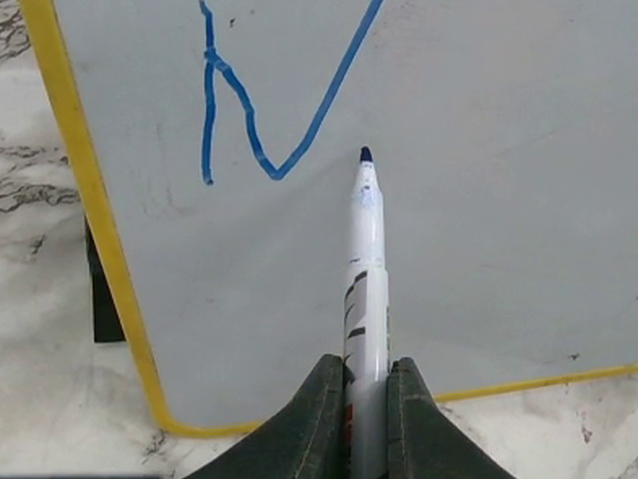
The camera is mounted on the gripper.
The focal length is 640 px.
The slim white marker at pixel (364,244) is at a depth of one hundred forty-five millimetres.
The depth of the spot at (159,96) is one hundred forty-three millimetres.
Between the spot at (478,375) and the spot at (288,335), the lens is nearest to the spot at (288,335).
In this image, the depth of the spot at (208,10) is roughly one hundred thirty-one millimetres.
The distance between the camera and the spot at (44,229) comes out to two hundred fifty-one millimetres.
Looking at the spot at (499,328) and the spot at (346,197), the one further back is the spot at (499,328).
